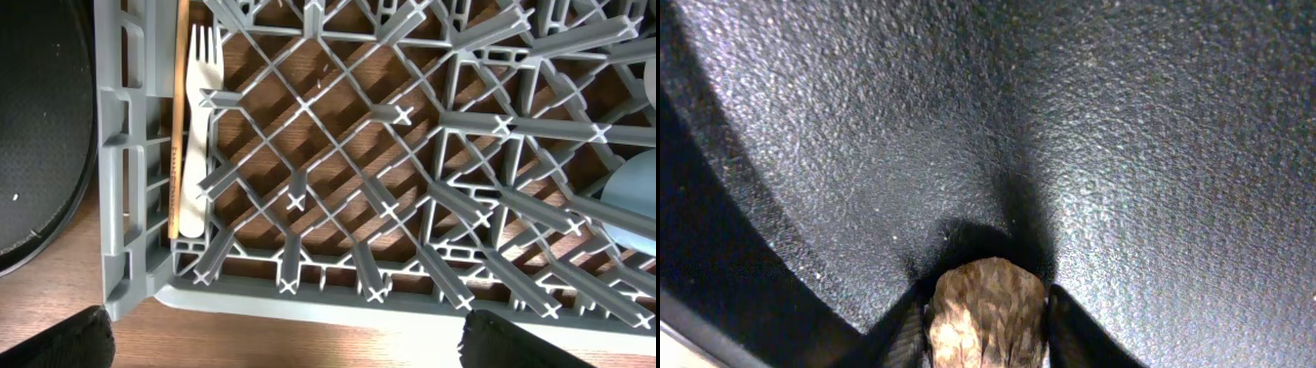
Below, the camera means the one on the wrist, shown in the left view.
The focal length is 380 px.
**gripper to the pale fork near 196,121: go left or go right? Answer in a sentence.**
Compared with the jaws, the pale fork near 196,121 is off to the left.

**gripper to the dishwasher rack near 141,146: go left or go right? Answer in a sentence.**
Compared with the jaws, the dishwasher rack near 141,146 is off to the left.

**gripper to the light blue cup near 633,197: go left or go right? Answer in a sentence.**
Compared with the jaws, the light blue cup near 633,197 is off to the right.

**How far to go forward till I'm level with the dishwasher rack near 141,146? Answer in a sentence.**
Ignoring sideways offset, the dishwasher rack near 141,146 is ahead of the fingertips along the tool axis by 0.149m.

